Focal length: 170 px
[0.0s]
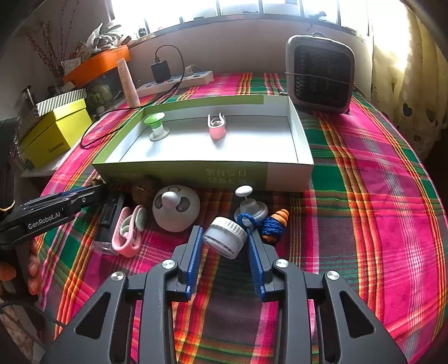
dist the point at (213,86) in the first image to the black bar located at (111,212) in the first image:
15 inches.
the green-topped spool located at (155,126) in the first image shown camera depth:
9 inches.
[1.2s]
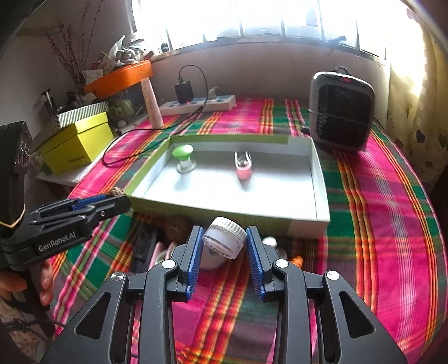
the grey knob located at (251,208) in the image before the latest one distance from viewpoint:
5 inches.
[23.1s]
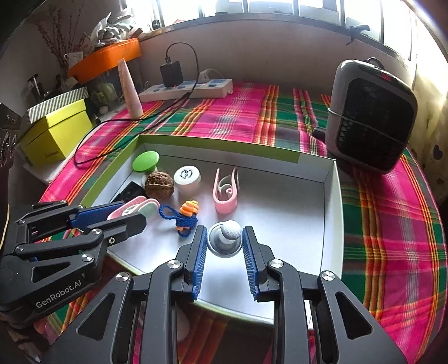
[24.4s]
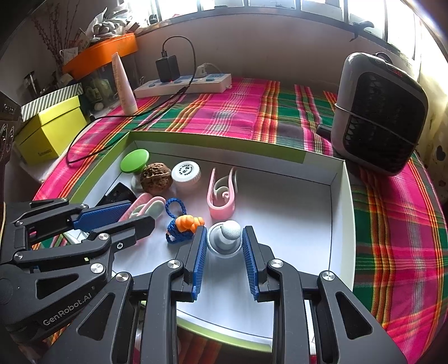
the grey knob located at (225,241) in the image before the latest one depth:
4 inches.
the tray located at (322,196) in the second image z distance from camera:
6 inches.
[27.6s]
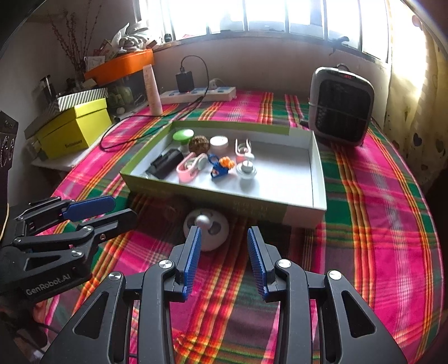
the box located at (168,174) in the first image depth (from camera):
6 inches.
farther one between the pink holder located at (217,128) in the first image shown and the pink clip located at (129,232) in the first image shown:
The pink holder.
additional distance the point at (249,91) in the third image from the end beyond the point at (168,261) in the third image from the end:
11 inches.
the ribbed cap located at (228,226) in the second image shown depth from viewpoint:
4 inches.
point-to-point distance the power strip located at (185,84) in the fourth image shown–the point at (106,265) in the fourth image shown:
15 inches.
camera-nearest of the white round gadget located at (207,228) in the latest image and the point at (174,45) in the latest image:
The white round gadget located at (207,228) in the latest image.
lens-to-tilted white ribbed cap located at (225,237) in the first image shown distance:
4 inches.
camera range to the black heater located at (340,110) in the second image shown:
8 inches.
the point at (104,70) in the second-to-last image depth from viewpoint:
13 inches.
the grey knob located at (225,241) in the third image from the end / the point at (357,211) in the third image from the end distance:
6 inches.
